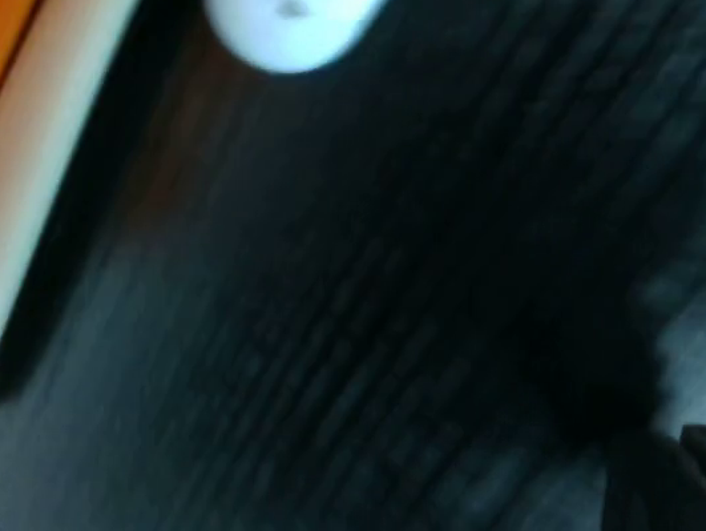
nearest to cam (pixel (x=665, y=43)|pixel (x=543, y=471)): Pixel (x=665, y=43).
Distance (pixel (x=356, y=196), pixel (x=665, y=43)): 5.0cm.
range pixel (x=543, y=471) to pixel (x=88, y=197): 9.0cm.
